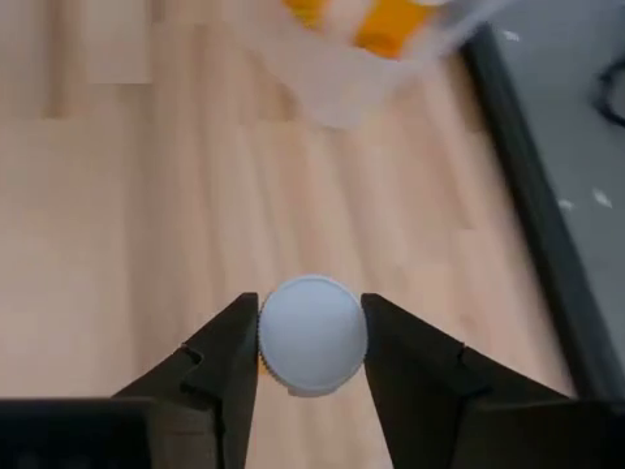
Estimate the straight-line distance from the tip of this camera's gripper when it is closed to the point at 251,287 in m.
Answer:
0.15

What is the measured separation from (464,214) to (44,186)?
27.8 centimetres

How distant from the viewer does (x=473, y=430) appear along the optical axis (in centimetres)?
6.0

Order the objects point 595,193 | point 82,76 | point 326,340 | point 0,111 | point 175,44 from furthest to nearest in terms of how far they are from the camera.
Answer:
1. point 595,193
2. point 175,44
3. point 82,76
4. point 0,111
5. point 326,340

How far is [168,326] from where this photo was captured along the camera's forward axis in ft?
0.75

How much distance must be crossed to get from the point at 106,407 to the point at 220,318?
0.05 meters

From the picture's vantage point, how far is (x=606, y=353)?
0.964 ft

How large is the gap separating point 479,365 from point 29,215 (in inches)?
9.57

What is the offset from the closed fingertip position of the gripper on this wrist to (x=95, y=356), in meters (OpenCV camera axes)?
(-0.115, 0.045, 0.103)

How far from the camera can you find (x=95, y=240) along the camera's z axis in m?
0.23

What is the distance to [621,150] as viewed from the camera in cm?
160.4

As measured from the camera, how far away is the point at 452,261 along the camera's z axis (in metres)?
0.30

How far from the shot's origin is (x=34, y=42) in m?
0.26

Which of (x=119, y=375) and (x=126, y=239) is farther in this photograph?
(x=126, y=239)

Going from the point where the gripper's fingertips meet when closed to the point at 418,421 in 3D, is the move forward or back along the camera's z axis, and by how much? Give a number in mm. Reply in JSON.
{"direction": "back", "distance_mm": 34}

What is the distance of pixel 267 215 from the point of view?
269 mm

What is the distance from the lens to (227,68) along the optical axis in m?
0.29

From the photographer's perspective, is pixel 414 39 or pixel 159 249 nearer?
pixel 159 249

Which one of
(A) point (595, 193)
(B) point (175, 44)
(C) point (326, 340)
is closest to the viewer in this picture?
(C) point (326, 340)

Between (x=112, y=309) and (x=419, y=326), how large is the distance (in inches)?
7.50

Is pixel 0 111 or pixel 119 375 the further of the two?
pixel 0 111

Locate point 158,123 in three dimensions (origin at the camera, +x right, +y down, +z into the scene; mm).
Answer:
(-100, -72, 265)

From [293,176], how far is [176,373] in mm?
229

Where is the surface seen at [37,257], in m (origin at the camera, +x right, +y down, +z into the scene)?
(-0.151, 0.012, 0.219)

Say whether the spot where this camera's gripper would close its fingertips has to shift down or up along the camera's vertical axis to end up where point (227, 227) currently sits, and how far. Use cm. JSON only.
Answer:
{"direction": "up", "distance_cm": 2.3}

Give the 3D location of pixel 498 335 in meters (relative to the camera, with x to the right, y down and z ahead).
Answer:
(0.124, 0.068, 0.294)

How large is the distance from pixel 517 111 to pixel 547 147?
1356mm
